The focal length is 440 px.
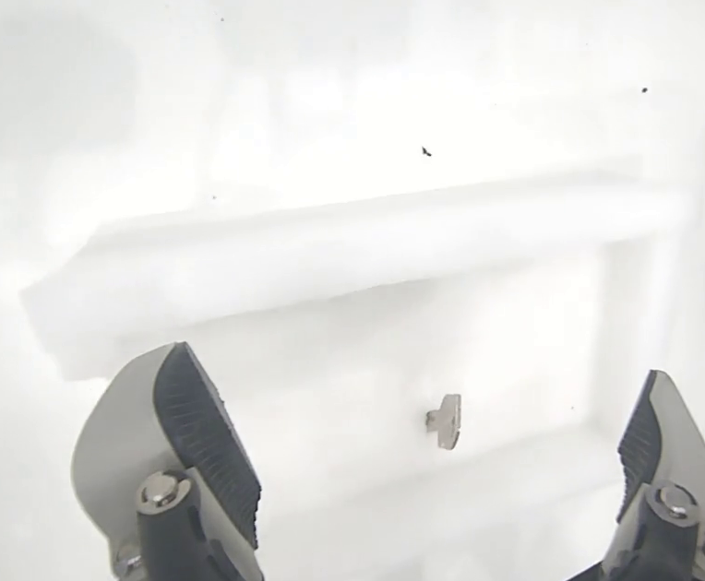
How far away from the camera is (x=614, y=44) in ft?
0.65

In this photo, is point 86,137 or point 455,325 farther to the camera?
point 455,325

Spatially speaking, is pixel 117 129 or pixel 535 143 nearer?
pixel 117 129

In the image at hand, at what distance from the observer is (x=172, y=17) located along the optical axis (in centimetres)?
16.5

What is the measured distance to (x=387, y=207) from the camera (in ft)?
0.63

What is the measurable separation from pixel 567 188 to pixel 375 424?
15.0cm

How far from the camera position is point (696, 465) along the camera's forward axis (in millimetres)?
79

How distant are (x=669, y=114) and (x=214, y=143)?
21.8 cm

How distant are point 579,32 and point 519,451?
209 mm

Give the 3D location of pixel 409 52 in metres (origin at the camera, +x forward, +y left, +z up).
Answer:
(0.182, -0.023, 0.094)

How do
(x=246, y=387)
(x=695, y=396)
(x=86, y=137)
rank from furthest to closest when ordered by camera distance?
(x=695, y=396) > (x=246, y=387) > (x=86, y=137)

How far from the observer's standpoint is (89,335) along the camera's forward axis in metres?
0.18

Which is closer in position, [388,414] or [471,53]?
[471,53]

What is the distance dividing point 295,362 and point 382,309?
4.5 centimetres

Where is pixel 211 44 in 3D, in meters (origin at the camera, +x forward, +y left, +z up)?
(0.169, 0.049, 0.085)

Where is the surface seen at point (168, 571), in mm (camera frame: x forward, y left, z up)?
(72, 31, -47)

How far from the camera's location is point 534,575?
0.994 feet

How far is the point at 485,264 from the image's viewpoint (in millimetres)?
202

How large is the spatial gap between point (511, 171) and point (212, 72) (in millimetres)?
129

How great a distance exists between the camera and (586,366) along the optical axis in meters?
0.23

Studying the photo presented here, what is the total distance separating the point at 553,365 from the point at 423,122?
138 mm

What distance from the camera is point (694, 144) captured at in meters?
0.22

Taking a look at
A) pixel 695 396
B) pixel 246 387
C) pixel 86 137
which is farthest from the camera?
pixel 695 396
